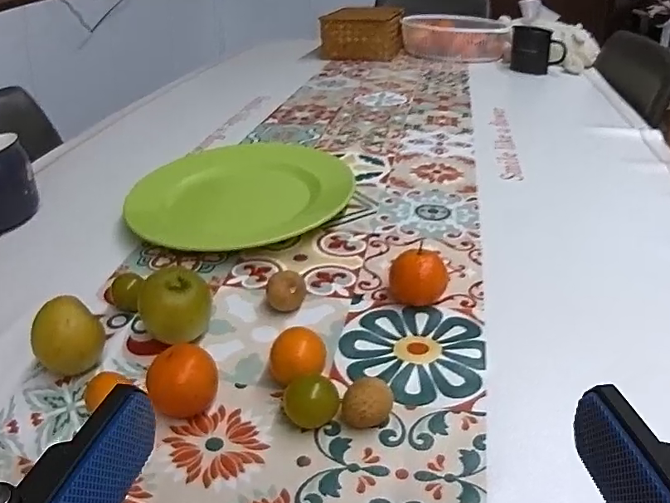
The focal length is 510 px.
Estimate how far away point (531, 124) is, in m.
0.69
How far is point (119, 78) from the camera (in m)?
1.45
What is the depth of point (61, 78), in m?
1.20
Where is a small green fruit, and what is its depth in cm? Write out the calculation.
Position in the image: (310, 401)
Edges: (292, 381), (329, 422)
Size in pixels = sqrt((329 - 292)**2 + (422 - 381)**2) = 55 px
Physical size ~ 2.8 cm
Depth = focal length * physical size / size in pixels = 510 * 2.8 / 55 = 26.0 cm
